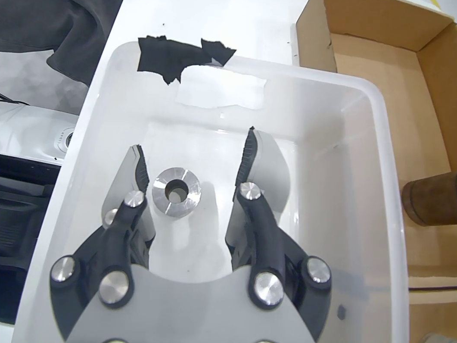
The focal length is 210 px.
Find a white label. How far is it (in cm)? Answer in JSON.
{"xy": [220, 91], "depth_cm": 17.4}
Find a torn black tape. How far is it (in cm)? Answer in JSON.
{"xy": [172, 55], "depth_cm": 14.7}
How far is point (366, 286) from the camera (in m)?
0.119
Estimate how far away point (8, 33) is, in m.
0.372
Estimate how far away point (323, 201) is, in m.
0.177
